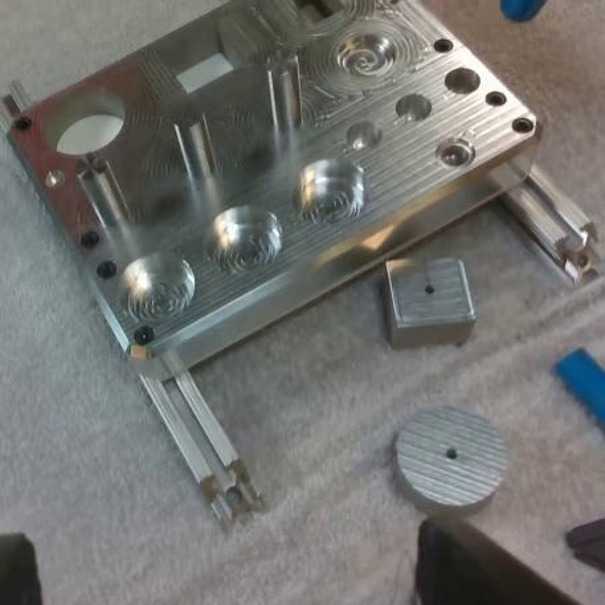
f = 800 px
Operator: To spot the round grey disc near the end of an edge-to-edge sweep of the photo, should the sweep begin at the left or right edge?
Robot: Left.
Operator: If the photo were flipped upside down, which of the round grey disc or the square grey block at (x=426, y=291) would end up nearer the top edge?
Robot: The round grey disc.
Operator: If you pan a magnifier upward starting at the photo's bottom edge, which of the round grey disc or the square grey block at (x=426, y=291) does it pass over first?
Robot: The round grey disc.
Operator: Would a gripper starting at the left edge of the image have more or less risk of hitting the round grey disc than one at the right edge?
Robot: Less.
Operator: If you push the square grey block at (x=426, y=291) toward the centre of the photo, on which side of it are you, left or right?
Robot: Right.
